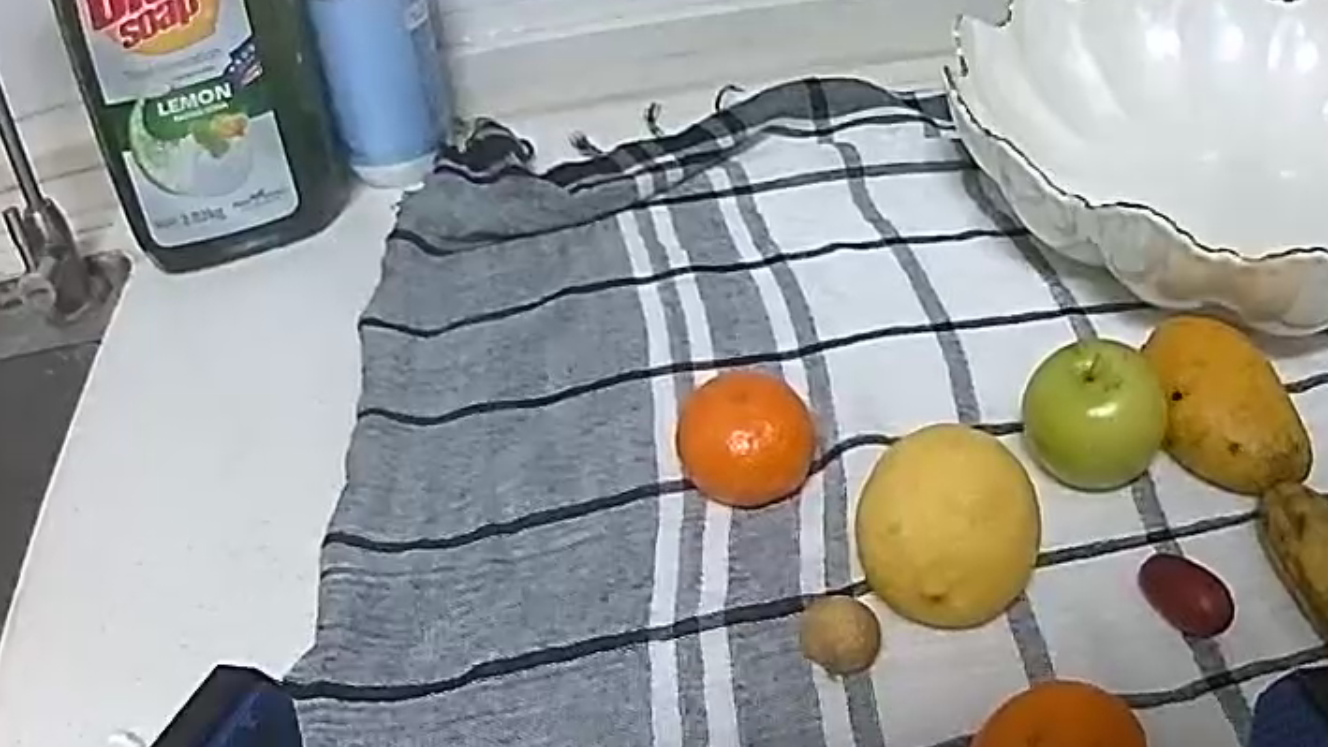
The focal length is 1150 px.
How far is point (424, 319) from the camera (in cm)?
46.9
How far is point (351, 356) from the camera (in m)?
0.463
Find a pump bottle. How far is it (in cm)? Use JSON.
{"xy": [366, 38], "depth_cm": 51.5}
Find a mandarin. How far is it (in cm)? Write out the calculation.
Position in the image: (744, 433)
Endpoints: (729, 372), (763, 506)
Apparent size = sqrt((763 - 729)^2 + (506 - 372)^2) = 138 px
Actual size: about 4.5 cm
Distance from the camera = focal length * actual size / apparent size = 1150 * 4.5 / 138 = 37.5 cm
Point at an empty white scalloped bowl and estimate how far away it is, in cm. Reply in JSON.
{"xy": [1252, 126], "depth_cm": 55.2}
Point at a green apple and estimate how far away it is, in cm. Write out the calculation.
Position in the image: (1094, 407)
Endpoints: (1092, 337), (1092, 491)
Apparent size = 491 - 337 = 154 px
Actual size: about 5.0 cm
Distance from the camera = focal length * actual size / apparent size = 1150 * 5.0 / 154 = 37.3 cm
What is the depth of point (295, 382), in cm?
45.3
